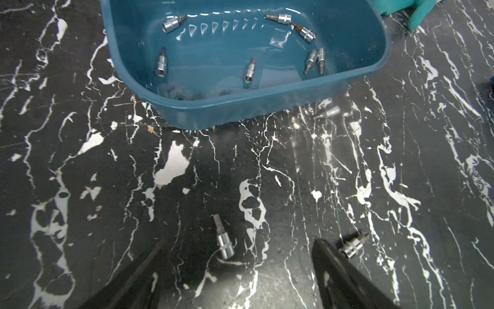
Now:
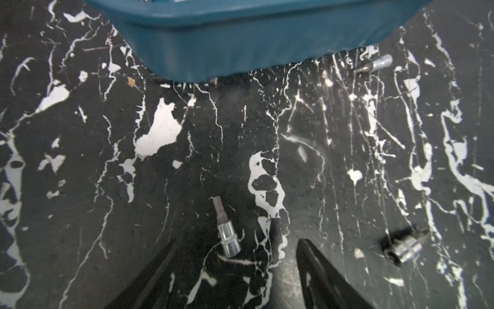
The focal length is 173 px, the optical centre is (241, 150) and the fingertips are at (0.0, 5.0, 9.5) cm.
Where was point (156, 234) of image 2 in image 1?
[171, 245]
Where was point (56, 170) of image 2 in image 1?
[94, 198]
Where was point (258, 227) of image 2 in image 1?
[247, 236]
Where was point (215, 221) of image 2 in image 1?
[215, 233]
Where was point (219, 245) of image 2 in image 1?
[218, 251]
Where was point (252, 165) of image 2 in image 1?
[241, 189]
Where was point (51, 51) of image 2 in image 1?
[89, 106]
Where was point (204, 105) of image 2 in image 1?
[205, 145]
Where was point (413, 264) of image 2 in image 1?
[359, 259]
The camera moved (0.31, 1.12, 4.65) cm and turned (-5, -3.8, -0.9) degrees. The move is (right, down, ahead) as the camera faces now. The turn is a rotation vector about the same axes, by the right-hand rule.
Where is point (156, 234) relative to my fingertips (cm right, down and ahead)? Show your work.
Match in image 1: (171, 245)
Lens distortion: small
Corrected for the turn = (171, 245) rotated by (5, 3.8, 0.9) degrees = (185, 223)
Disparity in x = 185 - 156 = 29 px
Pixels from centre = 185 - 241 = -56 px
Depth = (focal length * move right - pixels from centre * move ahead) / disparity = (173 * 0.31 - (-56) * 4.65) / 29 = (53.63 - (-260.4)) / 29 = 314.03 / 29 = 10.8 cm
Right of the camera ≈ -5.3 cm
Down from the camera ≈ 4.9 cm
From the fingertips = (right, down, depth) - fingertips = (-5.3, 4.9, 10.8) - (0.0, 5.0, 9.5) = (-5.3, -0.1, 1.3) cm
Between the fingers? no
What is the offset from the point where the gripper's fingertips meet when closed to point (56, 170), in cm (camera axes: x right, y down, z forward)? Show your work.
Match in image 1: (94, 198)
Lens distortion: small
Corrected for the turn = (94, 198) rotated by (5, 3.8, 0.9) degrees = (115, 178)
Disparity in x = 115 - 56 = 59 px
Pixels from centre = 115 - 241 = -126 px
Depth = (focal length * move right - pixels from centre * move ahead) / disparity = (173 * 0.31 - (-126) * 4.65) / 59 = (53.63 - (-585.9)) / 59 = 639.53 / 59 = 10.8 cm
Right of the camera ≈ -11.6 cm
Down from the camera ≈ 1.1 cm
From the fingertips = (right, down, depth) - fingertips = (-11.6, 1.1, 10.8) - (0.0, 5.0, 9.5) = (-11.6, -3.9, 1.3) cm
Between the fingers? no
